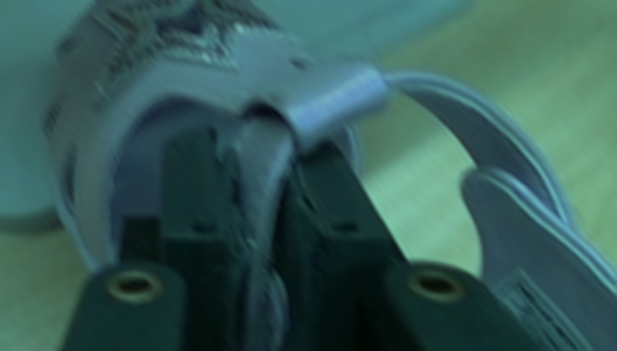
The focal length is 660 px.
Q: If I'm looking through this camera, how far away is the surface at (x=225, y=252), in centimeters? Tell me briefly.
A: The depth of the surface at (x=225, y=252) is 7.8 cm.
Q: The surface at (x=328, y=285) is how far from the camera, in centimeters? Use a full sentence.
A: The surface at (x=328, y=285) appears at a camera distance of 8.0 cm.
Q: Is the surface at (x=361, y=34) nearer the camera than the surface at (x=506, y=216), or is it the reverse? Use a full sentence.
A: Between the surface at (x=361, y=34) and the surface at (x=506, y=216), the one more in the foreground is the surface at (x=506, y=216).
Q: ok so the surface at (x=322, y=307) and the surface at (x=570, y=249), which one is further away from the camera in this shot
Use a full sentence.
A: Of the pair the surface at (x=322, y=307) and the surface at (x=570, y=249), the one farther out is the surface at (x=570, y=249).
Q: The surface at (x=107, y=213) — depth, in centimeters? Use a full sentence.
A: The estimated depth of the surface at (x=107, y=213) from the camera is 13.7 cm.
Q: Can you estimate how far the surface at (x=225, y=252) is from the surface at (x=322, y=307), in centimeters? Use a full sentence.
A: The vector from the surface at (x=322, y=307) to the surface at (x=225, y=252) has a length of 1.3 cm.
